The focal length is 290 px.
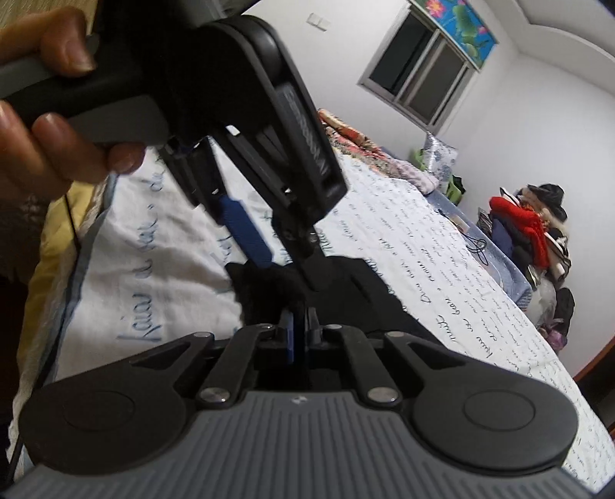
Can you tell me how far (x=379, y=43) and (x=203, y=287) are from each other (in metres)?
2.649

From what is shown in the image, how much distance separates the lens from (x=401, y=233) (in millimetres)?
543

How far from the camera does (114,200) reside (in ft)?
0.712

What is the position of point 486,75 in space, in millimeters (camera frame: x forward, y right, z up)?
(2309, 2084, 1961)

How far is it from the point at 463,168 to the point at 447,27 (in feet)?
5.288

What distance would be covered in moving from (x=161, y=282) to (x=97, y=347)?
0.236ft

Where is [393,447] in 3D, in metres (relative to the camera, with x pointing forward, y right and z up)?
(0.041, 0.017, -0.037)

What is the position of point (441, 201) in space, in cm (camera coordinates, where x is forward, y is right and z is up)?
(147.6, 78.1, 26.2)

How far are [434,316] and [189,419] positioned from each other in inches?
14.38

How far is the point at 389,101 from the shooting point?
2.352m

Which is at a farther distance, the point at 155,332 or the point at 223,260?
the point at 223,260

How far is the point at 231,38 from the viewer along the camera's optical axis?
2.96 inches

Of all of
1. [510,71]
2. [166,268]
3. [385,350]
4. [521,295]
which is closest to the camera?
[385,350]

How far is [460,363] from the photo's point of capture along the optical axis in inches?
2.59

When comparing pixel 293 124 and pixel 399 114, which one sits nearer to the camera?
pixel 293 124

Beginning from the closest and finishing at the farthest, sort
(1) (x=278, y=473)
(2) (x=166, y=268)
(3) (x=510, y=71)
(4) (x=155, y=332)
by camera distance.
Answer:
(1) (x=278, y=473) → (4) (x=155, y=332) → (2) (x=166, y=268) → (3) (x=510, y=71)

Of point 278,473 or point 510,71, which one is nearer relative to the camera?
point 278,473

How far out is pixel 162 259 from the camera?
20.2 centimetres

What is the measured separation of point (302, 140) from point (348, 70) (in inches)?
98.26

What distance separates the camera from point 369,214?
21.09 inches

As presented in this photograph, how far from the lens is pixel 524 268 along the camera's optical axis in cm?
167.8

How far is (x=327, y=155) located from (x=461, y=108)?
332.7 centimetres

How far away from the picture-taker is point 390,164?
144.9 cm
